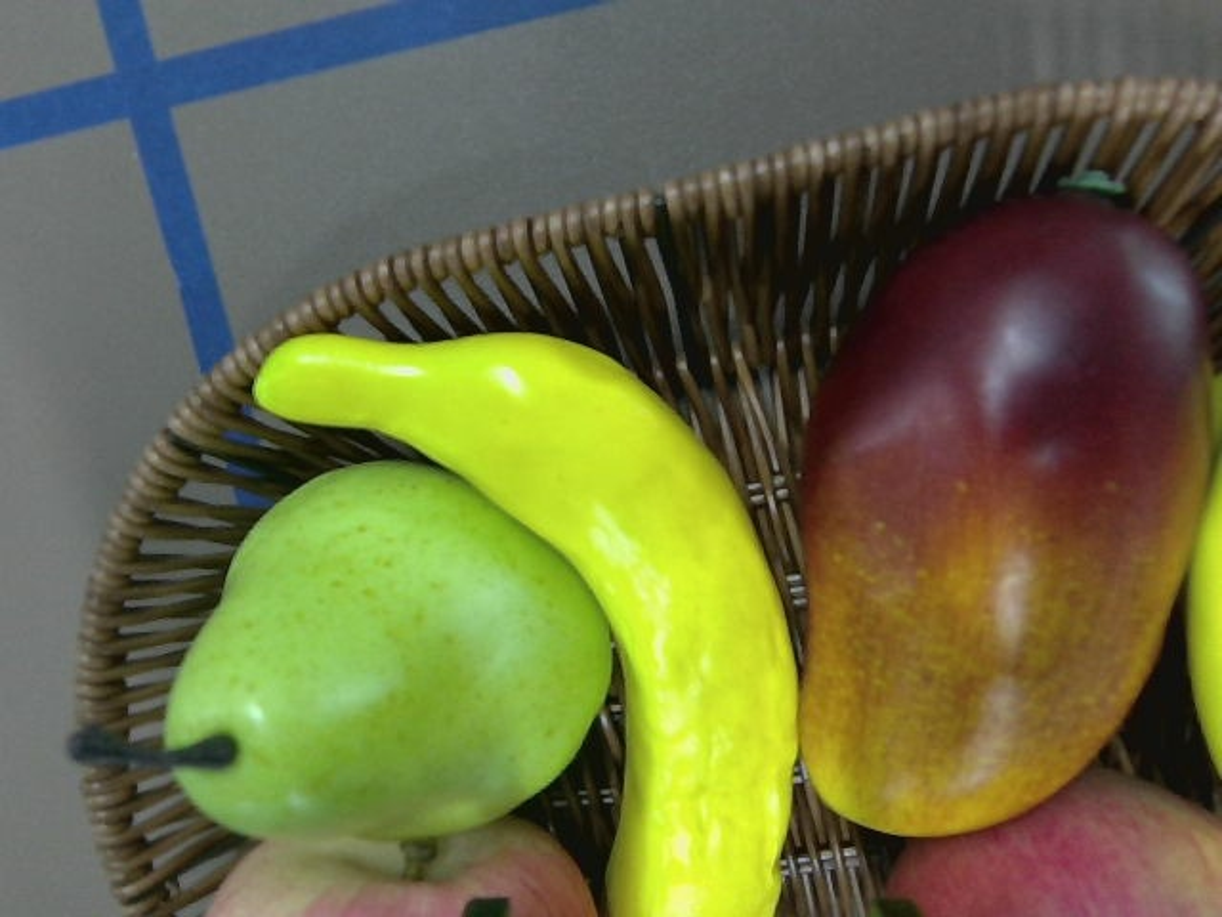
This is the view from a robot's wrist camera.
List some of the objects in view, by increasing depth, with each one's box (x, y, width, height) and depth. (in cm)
red and yellow mango: [802, 197, 409, 638], 13.4 cm
green pear: [164, 460, 447, 381], 14.1 cm
red apple: [886, 768, 336, 149], 15.2 cm
yellow banana: [254, 332, 542, 585], 15.3 cm
brown wicker basket: [76, 80, 1146, 835], 17.3 cm
red apple: [208, 818, 390, 99], 17.6 cm

